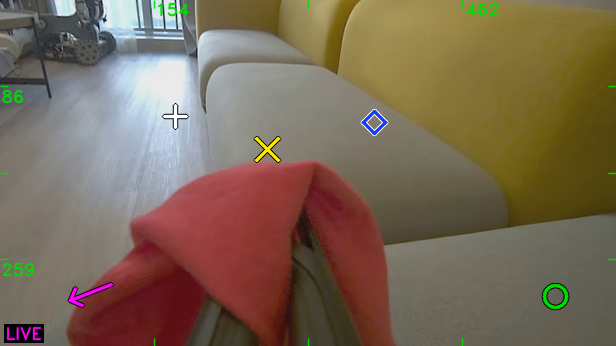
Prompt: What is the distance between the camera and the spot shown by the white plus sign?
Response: 173.9 centimetres

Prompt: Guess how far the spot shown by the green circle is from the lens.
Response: 43.3 centimetres

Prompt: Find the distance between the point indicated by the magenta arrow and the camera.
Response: 73.5 centimetres

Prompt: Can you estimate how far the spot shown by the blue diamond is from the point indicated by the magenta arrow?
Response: 85.0 centimetres

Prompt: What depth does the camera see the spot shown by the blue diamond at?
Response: 91.3 centimetres

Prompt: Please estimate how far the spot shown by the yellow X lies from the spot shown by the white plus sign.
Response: 122.6 centimetres

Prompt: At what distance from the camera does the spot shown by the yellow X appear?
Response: 71.5 centimetres

